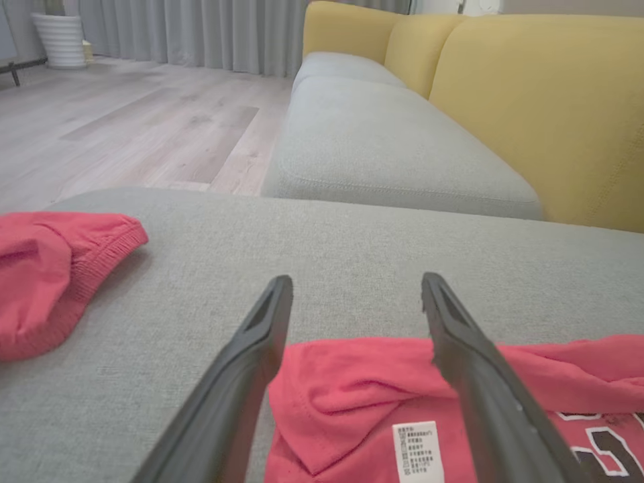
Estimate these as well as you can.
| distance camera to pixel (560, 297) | 11.1 in. |
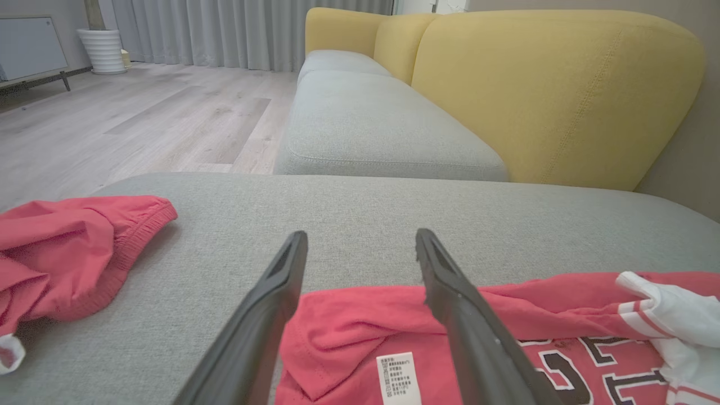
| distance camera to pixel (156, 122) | 61.6 in. |
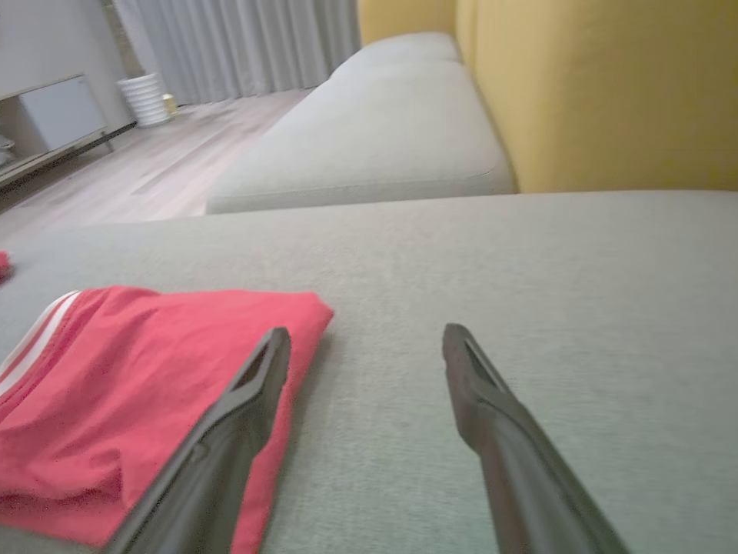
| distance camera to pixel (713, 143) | 18.9 in. |
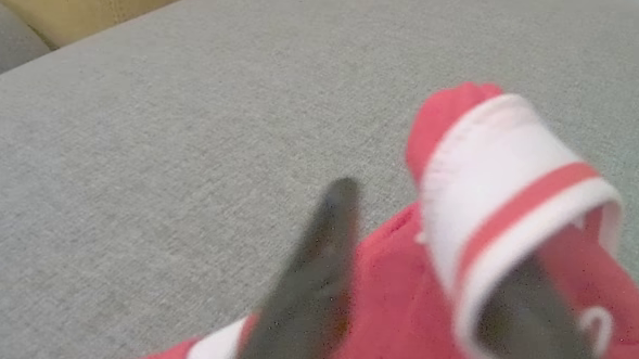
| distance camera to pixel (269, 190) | 9.5 in. |
